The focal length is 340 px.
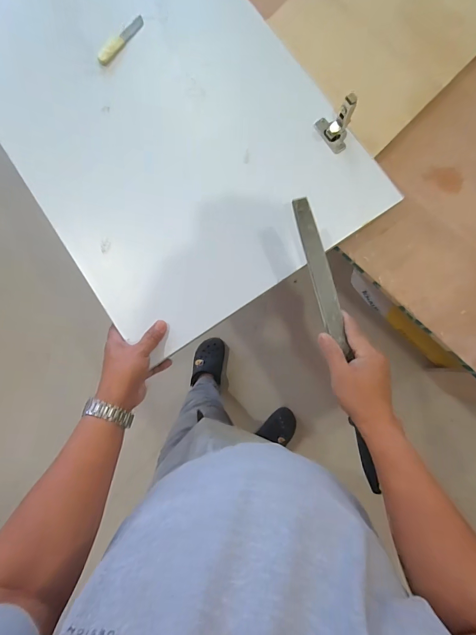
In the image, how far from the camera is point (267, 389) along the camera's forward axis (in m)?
1.293

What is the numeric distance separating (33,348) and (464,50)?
6.129ft

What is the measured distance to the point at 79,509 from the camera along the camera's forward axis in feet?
1.125

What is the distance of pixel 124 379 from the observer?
44.0 centimetres

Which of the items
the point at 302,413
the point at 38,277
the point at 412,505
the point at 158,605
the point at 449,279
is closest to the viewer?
the point at 158,605

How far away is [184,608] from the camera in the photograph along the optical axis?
0.206 m

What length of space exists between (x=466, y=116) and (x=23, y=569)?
2.720 feet

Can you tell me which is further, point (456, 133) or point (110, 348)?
point (456, 133)

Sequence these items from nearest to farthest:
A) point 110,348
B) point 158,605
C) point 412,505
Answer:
point 158,605, point 412,505, point 110,348

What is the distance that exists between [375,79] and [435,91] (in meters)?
0.099

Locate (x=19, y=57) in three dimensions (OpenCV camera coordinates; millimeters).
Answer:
(-346, -412, 541)

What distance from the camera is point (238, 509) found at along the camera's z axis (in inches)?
11.17

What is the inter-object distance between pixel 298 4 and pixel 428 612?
0.855m

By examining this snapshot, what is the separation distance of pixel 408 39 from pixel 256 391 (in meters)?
1.064

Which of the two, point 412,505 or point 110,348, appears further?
point 110,348

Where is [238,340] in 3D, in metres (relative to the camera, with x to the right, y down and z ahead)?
(0.003, 0.090, 1.316)

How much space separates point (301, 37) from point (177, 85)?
248 mm

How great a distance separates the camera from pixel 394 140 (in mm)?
558

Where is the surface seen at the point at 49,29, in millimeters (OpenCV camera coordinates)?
(-307, -471, 558)

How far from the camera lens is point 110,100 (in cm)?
55.4

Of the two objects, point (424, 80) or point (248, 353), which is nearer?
point (424, 80)

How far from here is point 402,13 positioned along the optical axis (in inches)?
23.10

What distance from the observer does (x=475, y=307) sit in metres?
0.536
